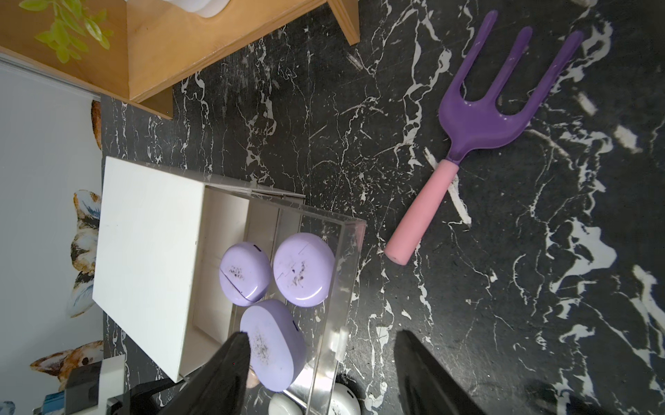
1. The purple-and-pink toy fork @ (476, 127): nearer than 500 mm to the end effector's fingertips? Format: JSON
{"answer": true}
